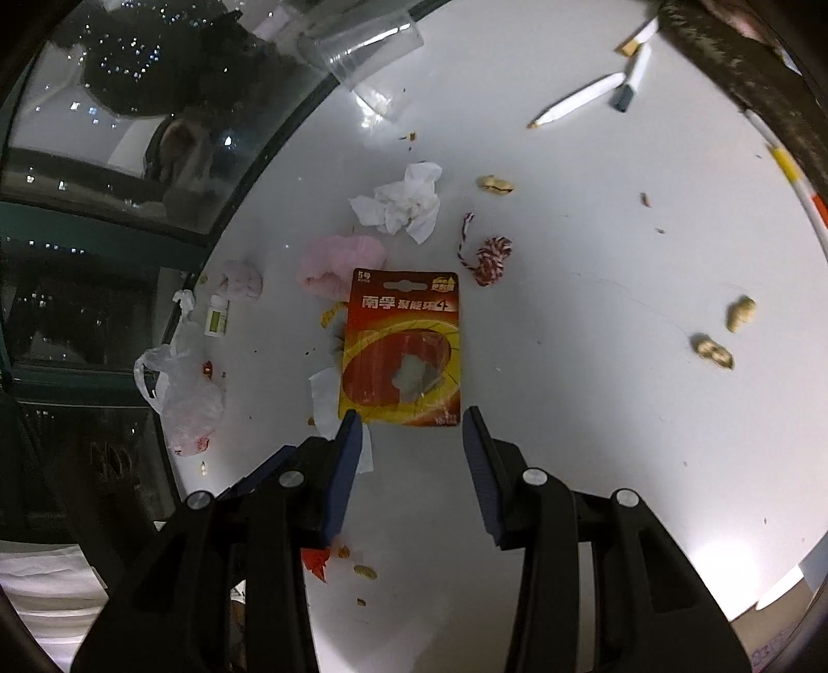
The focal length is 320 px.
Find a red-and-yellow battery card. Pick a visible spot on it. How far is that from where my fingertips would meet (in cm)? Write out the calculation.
Where the fingertips would meet: at (413, 430), depth ≈ 12.9 cm
Red-and-yellow battery card: at (401, 347), depth ≈ 22.0 cm
Ahead = object depth - fingertip depth = 22.0 - 12.9 = 9.1 cm
Right of the fingertips ≈ -0.8 cm
Down from the fingertips ≈ -3.4 cm
Straight-line distance = √(ahead² + right² + down²) = √(9.1² + (-0.8)² + (-3.4)²) = 9.7 cm
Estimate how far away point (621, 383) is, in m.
0.172
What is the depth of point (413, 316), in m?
0.229
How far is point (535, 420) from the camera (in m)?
0.201
